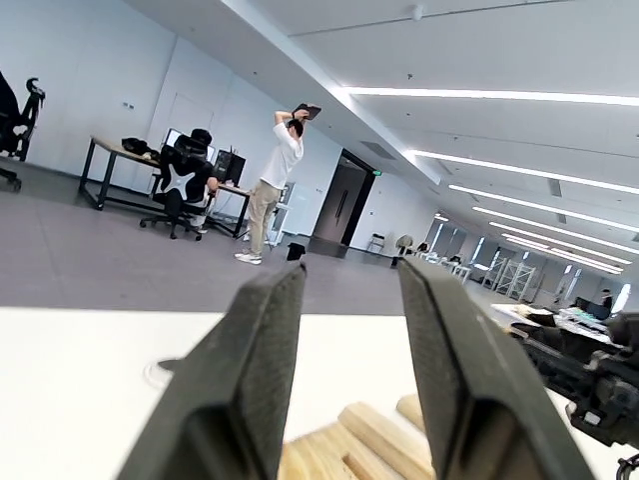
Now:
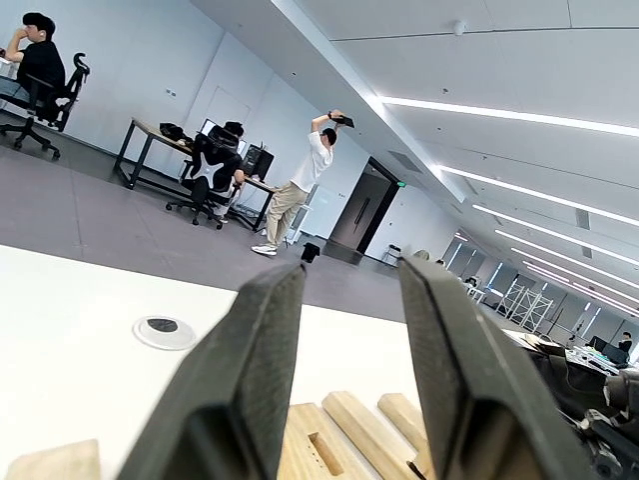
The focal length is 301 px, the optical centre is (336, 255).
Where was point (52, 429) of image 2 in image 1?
out of view
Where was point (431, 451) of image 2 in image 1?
on the gripper
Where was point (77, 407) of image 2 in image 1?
[102, 471]
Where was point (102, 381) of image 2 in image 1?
[121, 438]
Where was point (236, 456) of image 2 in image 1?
on the gripper
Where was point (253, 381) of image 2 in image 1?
on the gripper
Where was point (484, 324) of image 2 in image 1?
on the gripper
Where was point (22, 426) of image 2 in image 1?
out of view
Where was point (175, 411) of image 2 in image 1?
on the gripper
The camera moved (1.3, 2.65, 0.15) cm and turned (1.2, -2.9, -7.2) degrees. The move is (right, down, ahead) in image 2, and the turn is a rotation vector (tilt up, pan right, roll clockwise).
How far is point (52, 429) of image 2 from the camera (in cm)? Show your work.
Same point in image 1: out of view, so can't triangulate
Depth: about 18.9 cm
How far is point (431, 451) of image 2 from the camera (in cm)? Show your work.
Same point in image 1: it moves with the camera, so can't triangulate
Depth: about 7.0 cm
